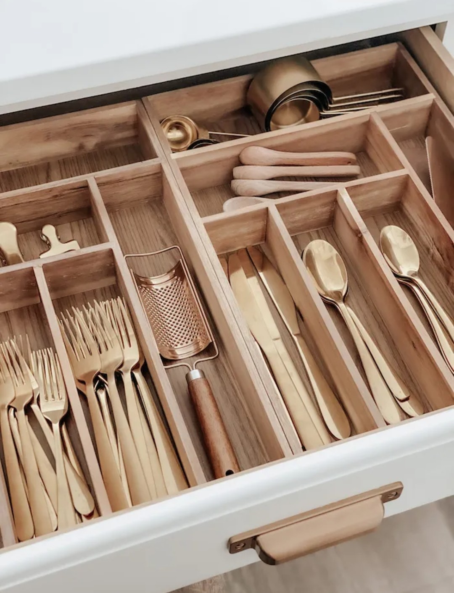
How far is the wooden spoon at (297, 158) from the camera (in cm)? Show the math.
Edge pixels: (239, 154), (357, 162)
Real size parallel to the image plane ≈ 16.8 cm
Size in pixels = √((357 − 239)² + (162 − 154)²) = 118 px
Focal length ≈ 650 px
Depth = focal length × real size / size in pixels = 650 × 16.8 / 118 = 92.5 cm
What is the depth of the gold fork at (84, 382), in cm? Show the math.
Edge pixels: (71, 315), (126, 509)
Real size parallel to the image plane ≈ 23.9 cm
Size in pixels = √((126 − 71)² + (509 − 315)²) = 202 px
Depth = focal length × real size / size in pixels = 650 × 23.9 / 202 = 76.9 cm
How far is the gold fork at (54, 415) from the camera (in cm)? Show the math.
Edge pixels: (39, 349), (82, 520)
Real size parallel to the image plane ≈ 19.5 cm
Size in pixels = √((82 − 39)² + (520 − 349)²) = 176 px
Depth = focal length × real size / size in pixels = 650 × 19.5 / 176 = 72.0 cm
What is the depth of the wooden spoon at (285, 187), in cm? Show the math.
Edge pixels: (230, 181), (339, 184)
Real size parallel to the image plane ≈ 15.5 cm
Size in pixels = √((339 − 230)² + (184 − 181)²) = 109 px
Depth = focal length × real size / size in pixels = 650 × 15.5 / 109 = 92.4 cm
